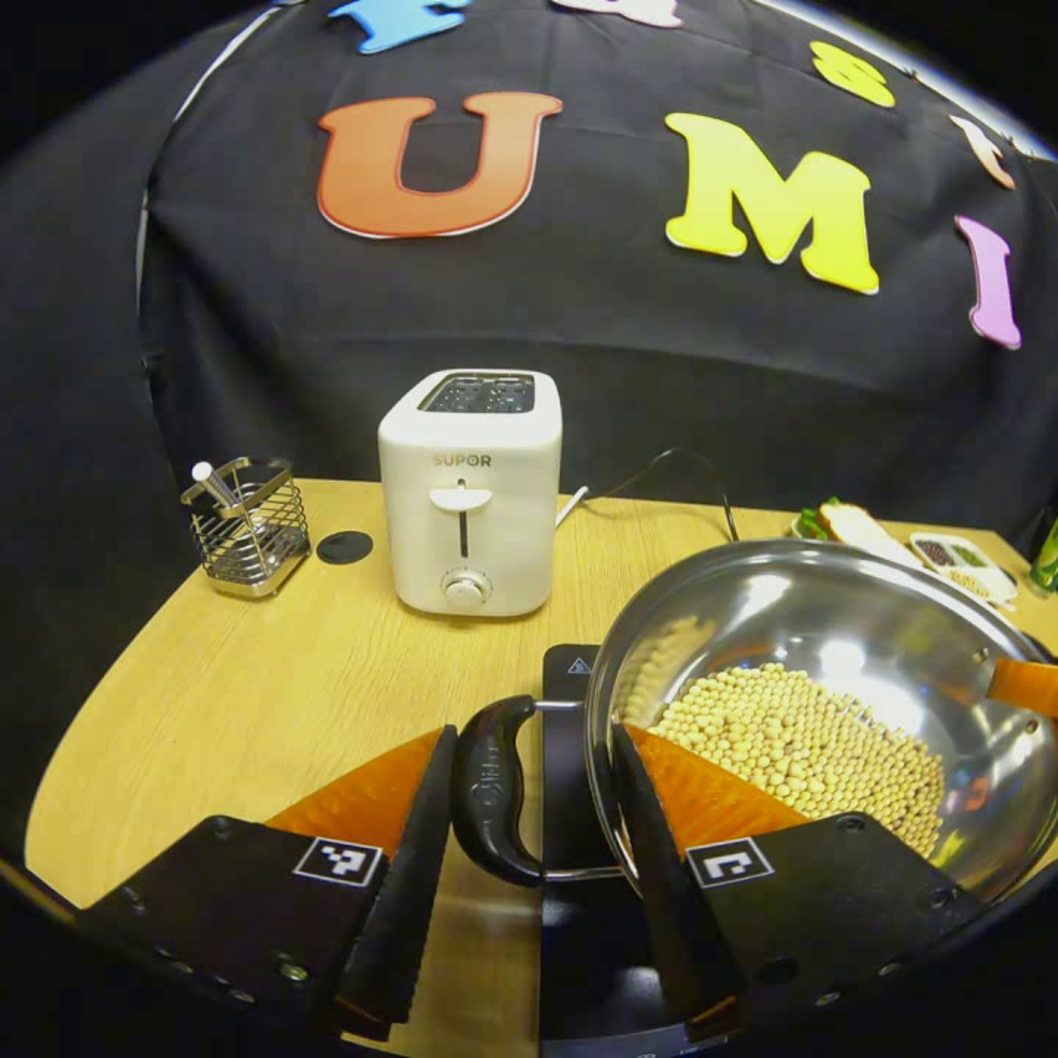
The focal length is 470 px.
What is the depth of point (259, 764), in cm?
20.3
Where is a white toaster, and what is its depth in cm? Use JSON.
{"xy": [470, 428], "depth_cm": 27.9}
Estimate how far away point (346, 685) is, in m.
0.270
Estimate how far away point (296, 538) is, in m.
0.379
